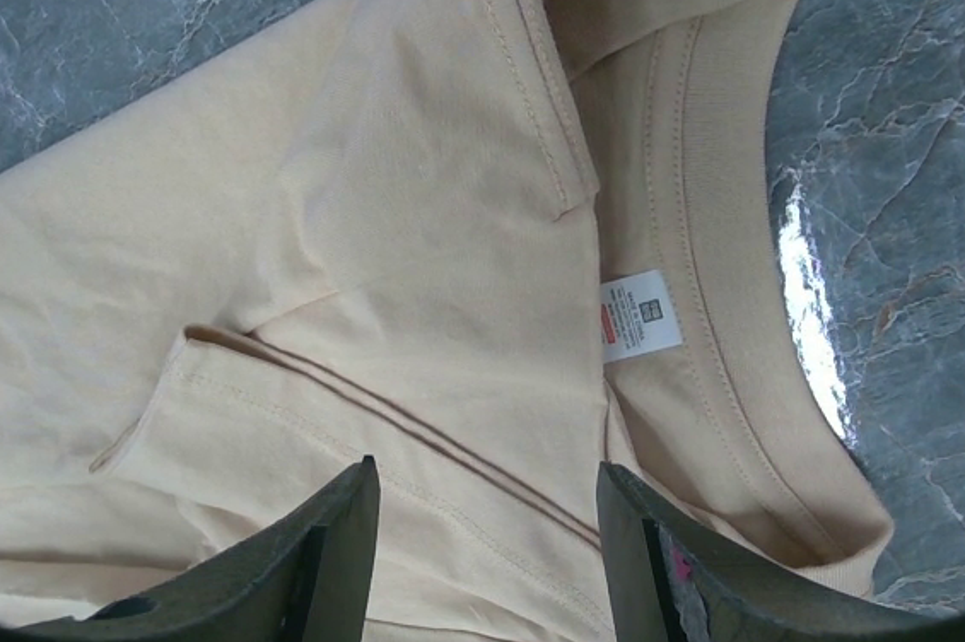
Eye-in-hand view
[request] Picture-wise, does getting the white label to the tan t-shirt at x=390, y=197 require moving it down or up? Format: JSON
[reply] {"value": "up"}
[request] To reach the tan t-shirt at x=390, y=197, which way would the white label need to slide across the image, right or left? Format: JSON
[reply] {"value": "left"}
